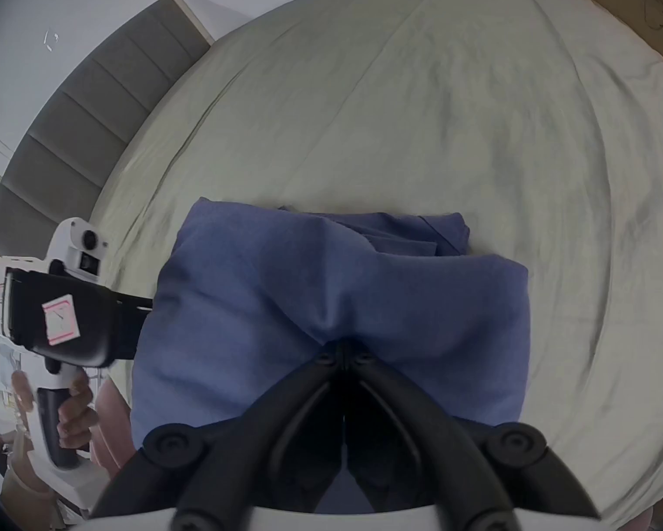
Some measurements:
[request] Work out how much farther point (146, 96) lies from the camera than point (234, 285) does.
A: 235 mm
B: 417 mm
C: 132 mm
[reply] B
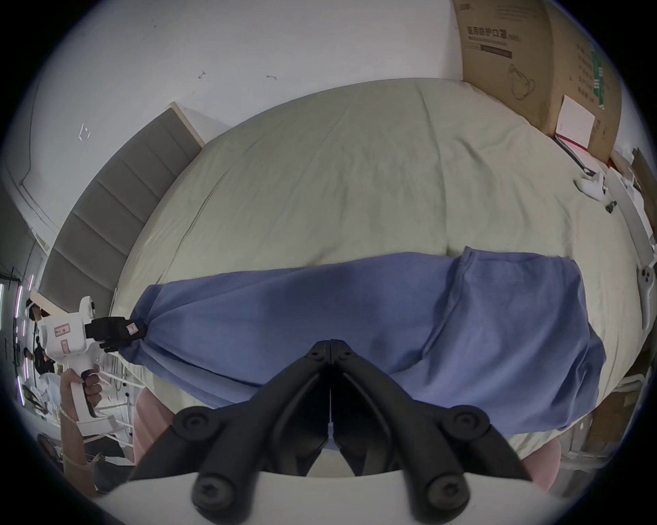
[request] Work out how much farther point (262, 130) lies from the camera than point (360, 416) does.
A: 483 mm
B: 263 mm
[reply] A
